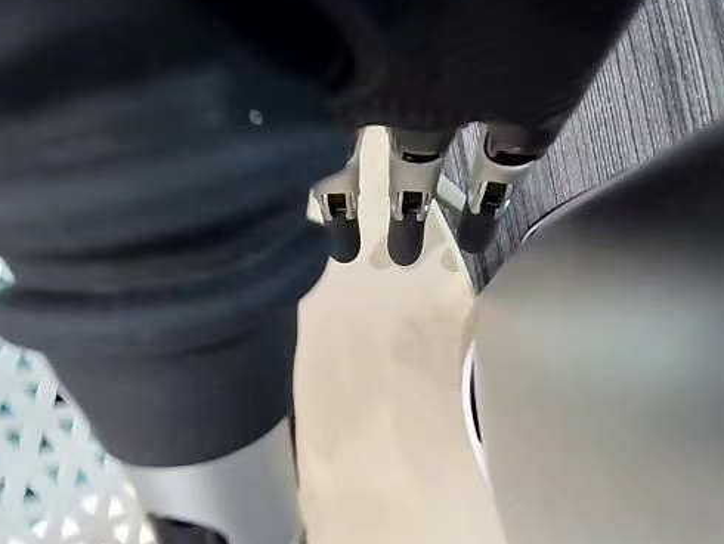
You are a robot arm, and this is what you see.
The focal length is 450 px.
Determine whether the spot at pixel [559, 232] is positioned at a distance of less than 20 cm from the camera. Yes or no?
yes

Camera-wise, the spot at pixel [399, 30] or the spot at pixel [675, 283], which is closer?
the spot at pixel [399, 30]

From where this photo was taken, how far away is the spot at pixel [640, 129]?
47.4 cm

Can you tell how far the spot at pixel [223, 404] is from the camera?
6.0 cm

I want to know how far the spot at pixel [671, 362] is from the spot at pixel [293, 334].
6.9 cm

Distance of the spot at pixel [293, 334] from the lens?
6.5 cm

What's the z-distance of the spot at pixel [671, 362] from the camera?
7.8 cm

